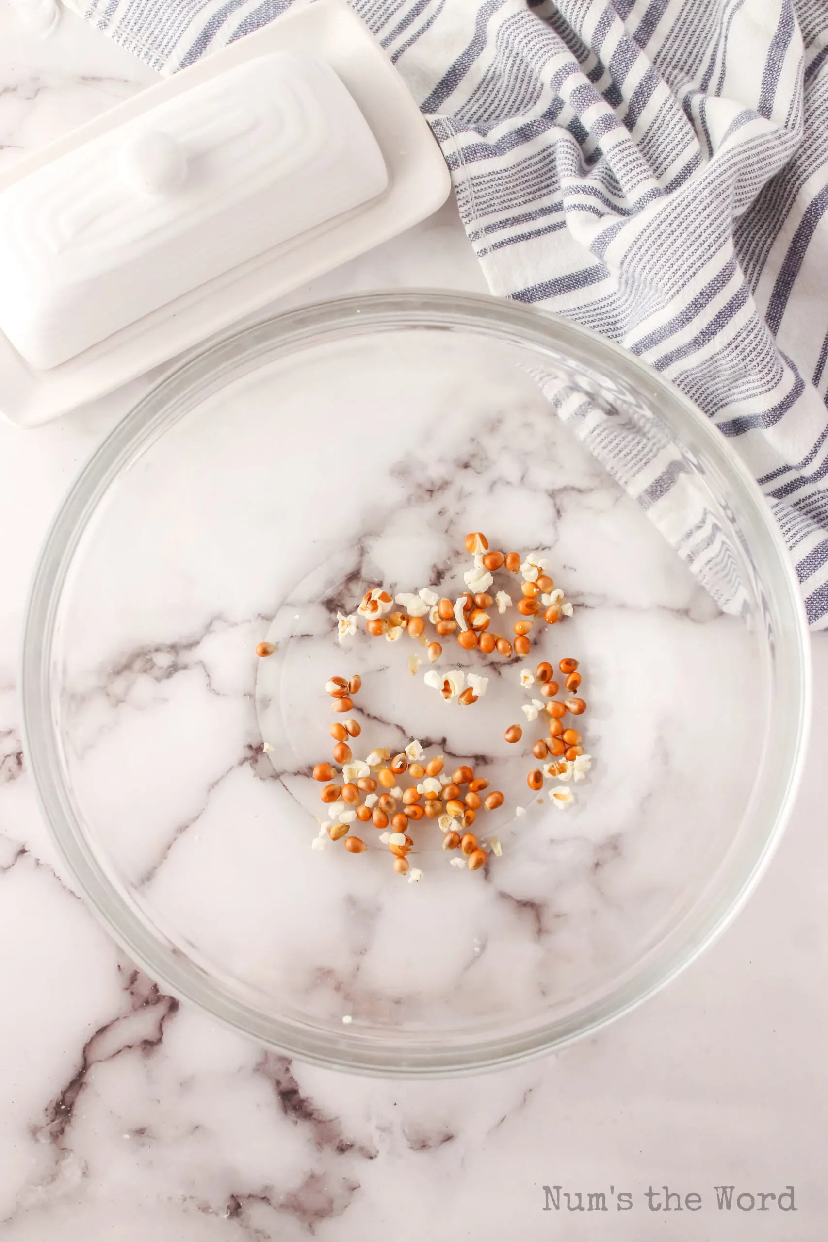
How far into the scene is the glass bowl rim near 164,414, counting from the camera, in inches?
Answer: It's roughly 16in from the lens.
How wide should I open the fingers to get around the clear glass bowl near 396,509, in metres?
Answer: That'd be about 0.28m.
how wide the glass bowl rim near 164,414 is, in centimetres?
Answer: Probably around 26cm.
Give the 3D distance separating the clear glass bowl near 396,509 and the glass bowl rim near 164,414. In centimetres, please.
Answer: Approximately 9cm.
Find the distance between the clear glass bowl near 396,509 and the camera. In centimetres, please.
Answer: 43cm.
